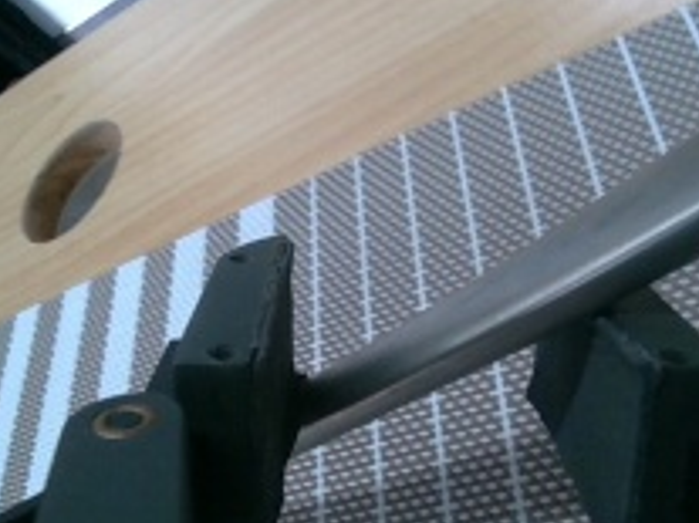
> Which has the larger distance to the camera, the surface at 130,183 or the surface at 99,470?
the surface at 130,183
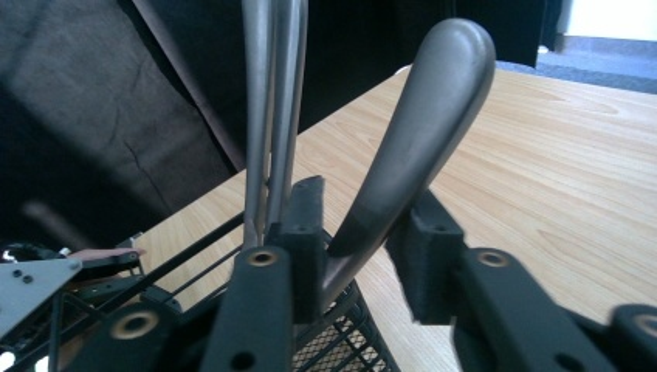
> Which has the larger distance to the camera, the surface at 161,19 or the surface at 597,31?
the surface at 597,31
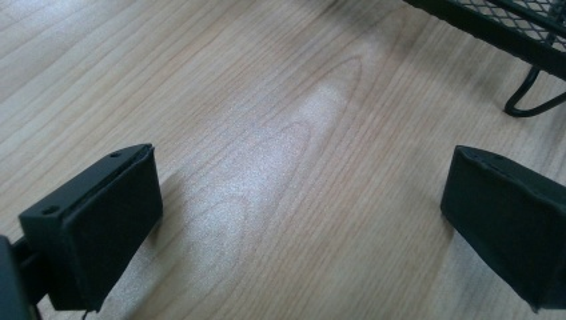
> Which has the larger distance to the camera, the surface at 443,138 or the surface at 326,306?
the surface at 443,138
